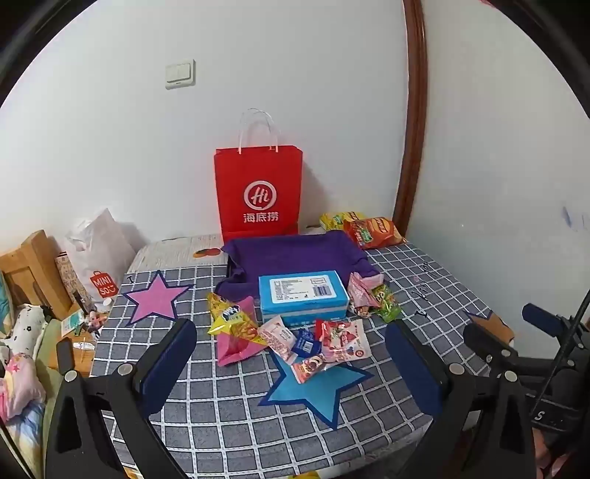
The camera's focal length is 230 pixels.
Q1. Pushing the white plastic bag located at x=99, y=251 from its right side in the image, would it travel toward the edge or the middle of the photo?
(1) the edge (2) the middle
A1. (1) the edge

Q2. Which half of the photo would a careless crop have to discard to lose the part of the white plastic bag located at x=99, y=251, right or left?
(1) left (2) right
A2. (1) left

